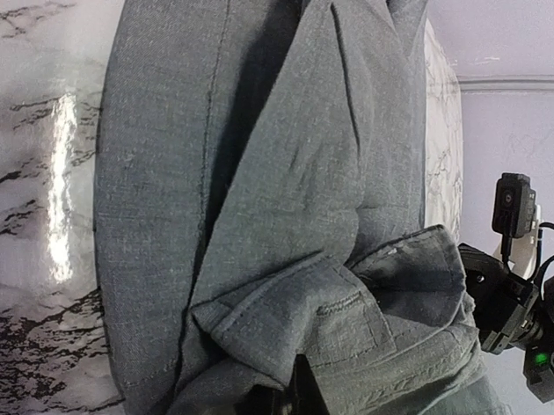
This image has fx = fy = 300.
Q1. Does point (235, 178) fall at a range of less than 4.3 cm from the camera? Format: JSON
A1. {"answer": false}

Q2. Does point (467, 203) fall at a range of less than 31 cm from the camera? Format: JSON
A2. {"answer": false}

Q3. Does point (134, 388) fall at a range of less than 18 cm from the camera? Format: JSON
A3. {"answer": true}

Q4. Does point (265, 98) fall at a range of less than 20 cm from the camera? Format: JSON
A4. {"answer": true}

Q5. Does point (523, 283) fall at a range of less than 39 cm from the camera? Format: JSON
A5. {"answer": true}

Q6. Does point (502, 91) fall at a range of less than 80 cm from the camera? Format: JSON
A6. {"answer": true}

